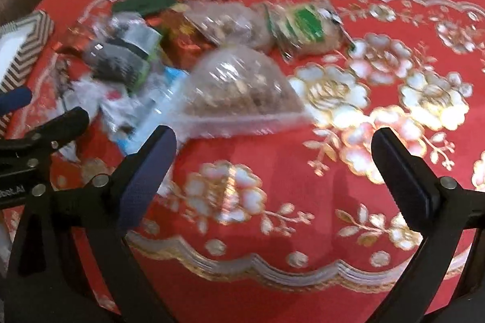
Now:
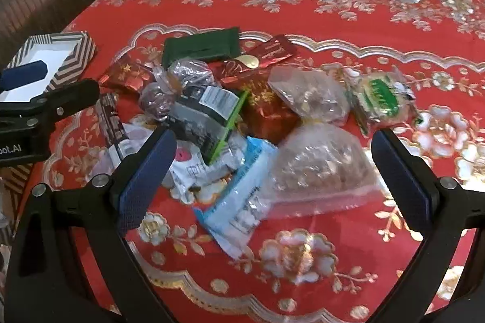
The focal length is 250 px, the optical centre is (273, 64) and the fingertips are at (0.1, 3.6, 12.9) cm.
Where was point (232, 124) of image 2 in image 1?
[154, 59]
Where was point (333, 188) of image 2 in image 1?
[248, 110]
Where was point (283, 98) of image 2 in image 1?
[200, 29]
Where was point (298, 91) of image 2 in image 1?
[213, 20]
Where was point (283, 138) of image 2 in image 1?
[195, 63]
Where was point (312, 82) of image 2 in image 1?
[228, 12]
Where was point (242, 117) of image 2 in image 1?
[165, 51]
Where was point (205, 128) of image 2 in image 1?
[128, 62]
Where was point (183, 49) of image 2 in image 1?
[125, 9]
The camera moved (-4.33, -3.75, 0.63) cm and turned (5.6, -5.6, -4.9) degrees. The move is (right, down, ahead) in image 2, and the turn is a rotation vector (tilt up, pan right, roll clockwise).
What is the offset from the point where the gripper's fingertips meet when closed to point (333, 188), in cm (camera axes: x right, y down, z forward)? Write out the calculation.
Same point in image 1: (248, 110)
Lens distortion: too large to triangulate
Depth by eye ≈ 14.0 cm
Right of the camera ≈ 3.8 cm
Down from the camera ≈ 7.8 cm
From the fingertips = (right, down, depth) - fingertips = (3.8, 7.8, 14.0) - (0.1, 3.6, 12.9) = (3.7, 4.2, 1.1) cm
Between the fingers? no
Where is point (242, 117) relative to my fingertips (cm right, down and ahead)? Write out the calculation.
Same point in image 1: (165, 51)
Lens distortion: too large to triangulate
Depth by eye ≈ 18.3 cm
Right of the camera = (x - centre x) · depth / focal length = (242 - 273) · 18.3 / 250 = -2.3 cm
Down from the camera = (y - centre y) · depth / focal length = (117 - 64) · 18.3 / 250 = 3.9 cm
From the fingertips = (right, down, depth) - fingertips = (-2.3, 3.9, 18.3) - (0.1, 3.6, 12.9) = (-2.4, 0.3, 5.4) cm
Between the fingers? no
